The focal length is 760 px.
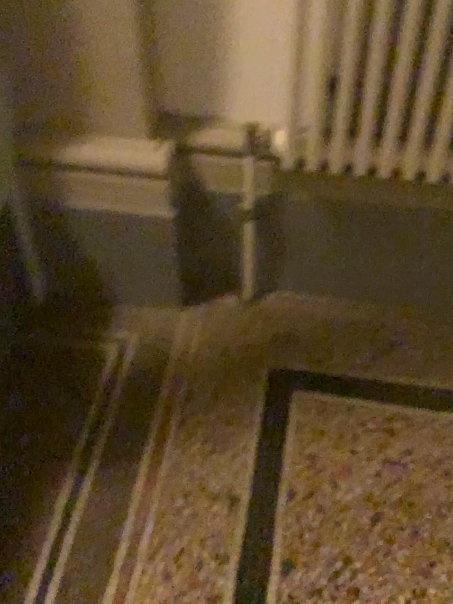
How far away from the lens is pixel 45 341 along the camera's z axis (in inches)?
67.0

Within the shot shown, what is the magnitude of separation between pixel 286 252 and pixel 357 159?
0.37 meters

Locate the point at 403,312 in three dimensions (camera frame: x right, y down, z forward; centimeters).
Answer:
(41, 2, 174)

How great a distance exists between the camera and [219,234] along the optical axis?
1.72 meters

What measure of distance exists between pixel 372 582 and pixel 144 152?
892mm

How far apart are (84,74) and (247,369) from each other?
0.70m

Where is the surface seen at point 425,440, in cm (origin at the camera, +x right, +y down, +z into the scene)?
(40, 28, 154)

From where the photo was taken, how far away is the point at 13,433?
61.3 inches

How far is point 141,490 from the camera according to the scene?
147 centimetres

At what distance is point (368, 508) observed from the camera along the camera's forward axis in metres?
1.44

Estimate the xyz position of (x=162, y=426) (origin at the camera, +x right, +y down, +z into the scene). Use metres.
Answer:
(-0.13, 0.25, 1.56)

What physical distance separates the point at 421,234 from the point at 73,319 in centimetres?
79

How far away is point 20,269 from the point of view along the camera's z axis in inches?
64.8

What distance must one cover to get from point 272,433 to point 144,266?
46 centimetres

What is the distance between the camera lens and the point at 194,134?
1535 millimetres

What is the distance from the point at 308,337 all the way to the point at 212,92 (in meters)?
0.59

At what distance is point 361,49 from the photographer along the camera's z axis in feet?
4.21

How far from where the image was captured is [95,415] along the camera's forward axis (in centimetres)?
158
